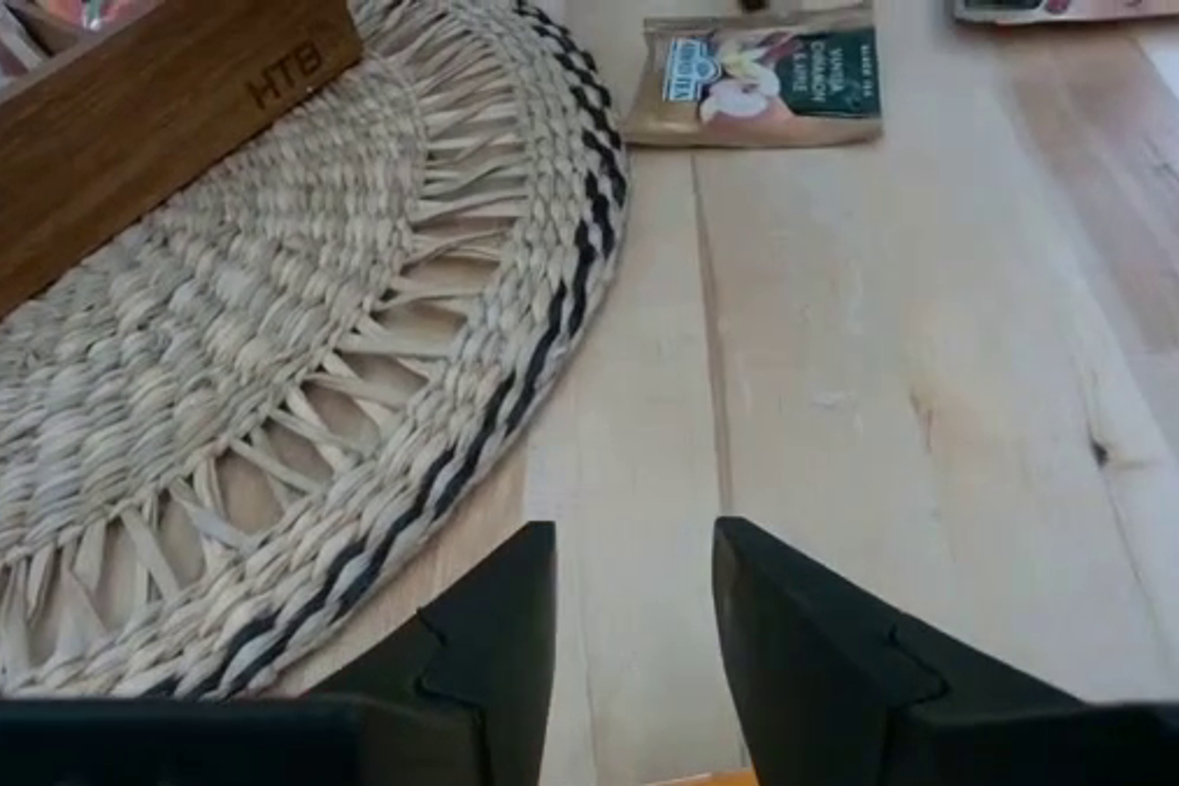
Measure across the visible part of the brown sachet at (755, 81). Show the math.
Actual span: about 7.4 cm
Edge pixels: (640, 88), (877, 74)
Span in pixels = sqrt((877 - 640)^2 + (88 - 74)^2) = 237 px
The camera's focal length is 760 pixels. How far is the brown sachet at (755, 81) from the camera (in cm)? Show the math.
Depth = focal length * actual span / span in pixels = 760 * 7.4 / 237 = 23.7 cm
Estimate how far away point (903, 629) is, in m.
0.071
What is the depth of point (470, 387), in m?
0.185
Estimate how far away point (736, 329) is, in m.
0.188
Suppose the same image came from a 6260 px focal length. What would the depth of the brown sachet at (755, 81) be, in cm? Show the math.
Depth = focal length * actual span / span in pixels = 6260 * 7.4 / 237 = 195.5 cm
